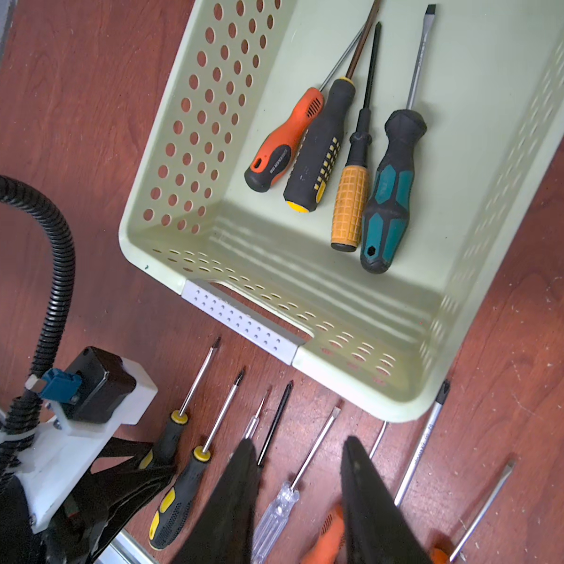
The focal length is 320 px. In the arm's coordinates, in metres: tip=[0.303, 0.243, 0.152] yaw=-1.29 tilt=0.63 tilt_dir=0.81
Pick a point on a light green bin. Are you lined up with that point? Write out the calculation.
Light green bin: pixel (354, 352)
Where the gripper would land, going straight down: (349, 402)
Gap right in the image ~ -0.005 m
Gap up in the image ~ 0.017 m
Image right, in the arm's axes = (cos(yaw), sin(yaw)) = (cos(-1.29), sin(-1.29)) = (0.277, -0.961)
Image up, in the arm's axes = (-sin(yaw), cos(yaw)) = (0.961, 0.277)
Move = gap right * image right + gap up * image up = -0.005 * (0.277, -0.961) + 0.017 * (0.961, 0.277) = (0.015, 0.010) m
Target = tip + move = (0.303, 0.243) + (0.015, 0.010) = (0.318, 0.253) m
Distance to move = sqrt(0.015**2 + 0.010**2) = 0.018 m
Lined up (within 0.02 m)? 0.018 < 0.02, so yes
